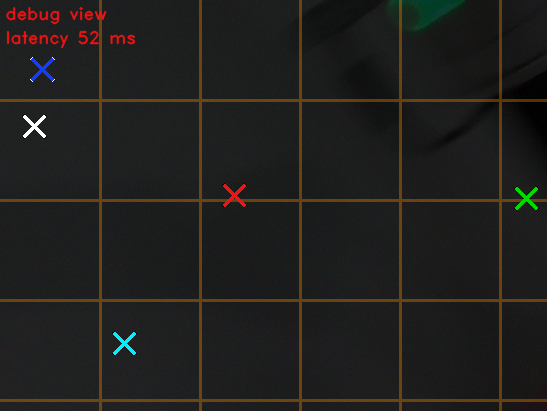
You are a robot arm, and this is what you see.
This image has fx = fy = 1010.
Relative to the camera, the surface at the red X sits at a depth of 50.4 centimetres.
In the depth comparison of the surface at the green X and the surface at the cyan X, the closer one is the surface at the cyan X.
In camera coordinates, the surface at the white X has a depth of 50.6 centimetres.
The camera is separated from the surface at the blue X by 52.9 centimetres.
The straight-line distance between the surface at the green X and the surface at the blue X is 26.2 centimetres.
